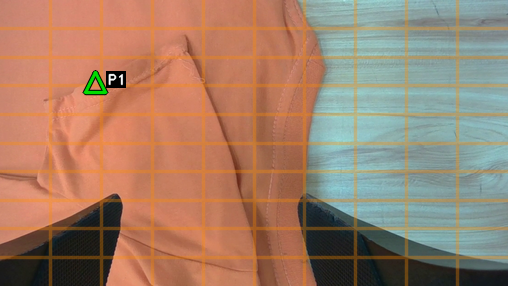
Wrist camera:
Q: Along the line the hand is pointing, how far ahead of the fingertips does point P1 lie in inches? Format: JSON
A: {"answer_in": 5.6}
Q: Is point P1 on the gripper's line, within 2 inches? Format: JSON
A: {"answer": false}
